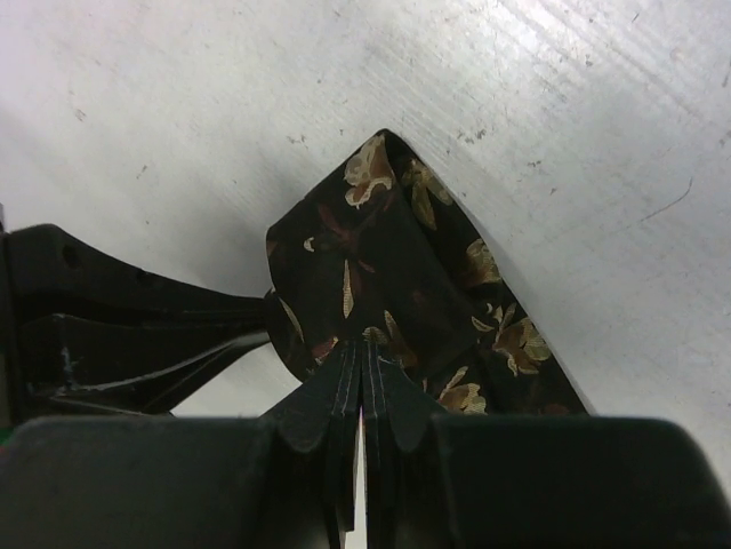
Compared with the spot at pixel (482, 158), the spot at pixel (67, 172) is farther from the lens by 0.101 m.
The spot at pixel (616, 232) appears at a camera distance of 0.164 m.
The range from the camera to the spot at pixel (185, 187) is 0.241 m.
The vector from the spot at pixel (185, 187) to the spot at pixel (482, 158) has a length of 0.157 m.
The estimated depth of the spot at pixel (533, 288) from the camera is 0.183 m.
Taking depth into account, the spot at pixel (360, 241) and the spot at pixel (67, 172) are 0.221 m apart.
The spot at pixel (360, 241) lies at roughly 0.162 m from the camera.
